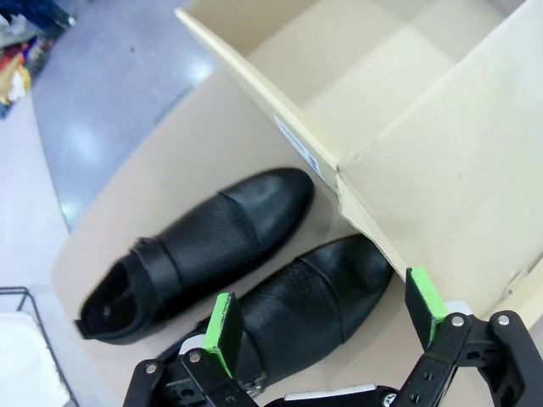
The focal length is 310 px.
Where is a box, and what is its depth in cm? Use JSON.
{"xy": [436, 147], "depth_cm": 17.6}
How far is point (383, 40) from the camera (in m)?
0.295
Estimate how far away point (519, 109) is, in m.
0.172
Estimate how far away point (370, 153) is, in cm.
17.4
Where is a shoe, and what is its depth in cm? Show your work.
Pixel: (223, 239)
Edges: (174, 222), (216, 289)
Span in the image = sqrt((216 - 174)^2 + (289 - 222)^2) = 79 px
Real span ≈ 7.2 cm
Depth = focal length * real span / span in the image = 310 * 7.2 / 79 = 28.3 cm
